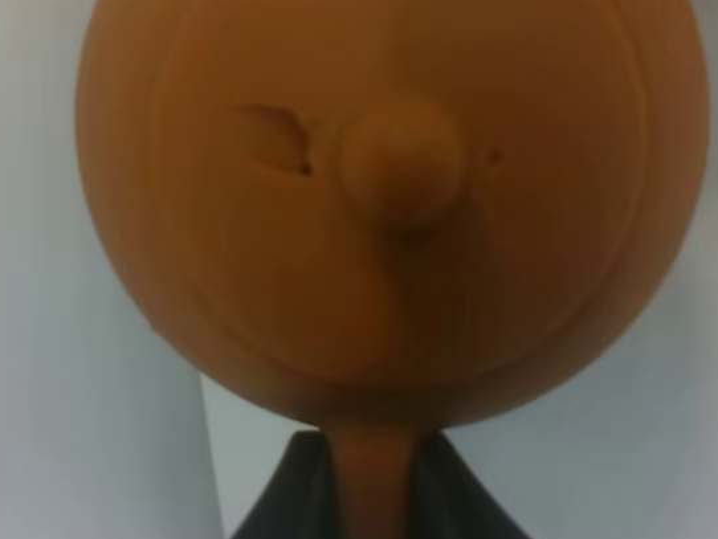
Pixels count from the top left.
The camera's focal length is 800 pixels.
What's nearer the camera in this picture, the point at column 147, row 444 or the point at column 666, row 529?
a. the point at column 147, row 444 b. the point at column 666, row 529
b. the point at column 666, row 529
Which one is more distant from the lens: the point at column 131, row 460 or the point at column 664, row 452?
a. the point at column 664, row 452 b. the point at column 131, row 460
b. the point at column 131, row 460
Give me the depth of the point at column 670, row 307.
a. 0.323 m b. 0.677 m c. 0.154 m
c. 0.154 m
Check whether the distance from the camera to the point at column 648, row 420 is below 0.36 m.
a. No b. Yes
b. Yes
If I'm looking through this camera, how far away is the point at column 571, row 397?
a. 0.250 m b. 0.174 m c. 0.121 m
b. 0.174 m
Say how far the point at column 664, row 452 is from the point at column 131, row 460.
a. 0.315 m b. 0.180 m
b. 0.180 m
